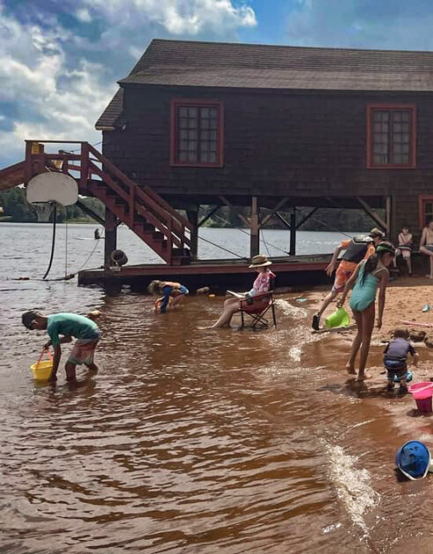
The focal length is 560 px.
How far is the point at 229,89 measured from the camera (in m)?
18.4

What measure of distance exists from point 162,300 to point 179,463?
8890 mm

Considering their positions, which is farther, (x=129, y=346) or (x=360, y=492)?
(x=129, y=346)

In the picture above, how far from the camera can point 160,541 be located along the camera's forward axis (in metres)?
3.45

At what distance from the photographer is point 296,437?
506cm

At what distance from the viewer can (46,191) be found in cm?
1670

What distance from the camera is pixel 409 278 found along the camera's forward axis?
58.5ft

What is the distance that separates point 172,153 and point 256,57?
6.38 metres

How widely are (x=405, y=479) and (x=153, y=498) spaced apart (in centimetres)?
182

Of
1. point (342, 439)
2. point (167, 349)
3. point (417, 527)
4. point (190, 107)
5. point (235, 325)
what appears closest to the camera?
point (417, 527)

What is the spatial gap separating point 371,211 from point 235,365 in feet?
42.7

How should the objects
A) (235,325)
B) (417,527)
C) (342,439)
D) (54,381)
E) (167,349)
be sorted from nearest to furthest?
(417,527) < (342,439) < (54,381) < (167,349) < (235,325)

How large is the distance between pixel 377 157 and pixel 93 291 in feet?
34.5

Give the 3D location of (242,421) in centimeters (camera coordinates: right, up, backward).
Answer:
(26, -143, -555)

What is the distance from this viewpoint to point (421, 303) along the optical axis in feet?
39.7

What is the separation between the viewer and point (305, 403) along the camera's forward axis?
6.02 meters

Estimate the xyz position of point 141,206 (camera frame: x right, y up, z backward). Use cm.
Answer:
(-228, 213, -1698)

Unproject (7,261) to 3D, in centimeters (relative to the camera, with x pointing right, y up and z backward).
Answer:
(-1395, 103, -3728)

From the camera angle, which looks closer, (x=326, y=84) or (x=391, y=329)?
(x=391, y=329)

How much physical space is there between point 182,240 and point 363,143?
23.3 feet

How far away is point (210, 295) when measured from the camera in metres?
16.9

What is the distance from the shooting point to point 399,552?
3.16 meters

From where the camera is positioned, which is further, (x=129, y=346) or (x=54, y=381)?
(x=129, y=346)
